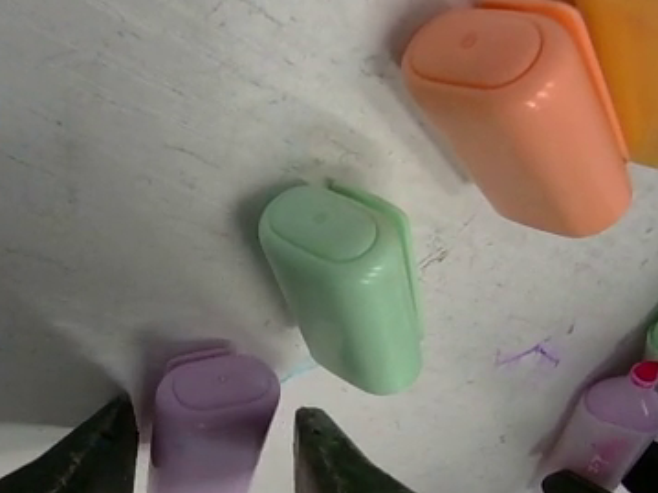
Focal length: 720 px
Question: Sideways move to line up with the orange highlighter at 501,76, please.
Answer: Right 0.038 m

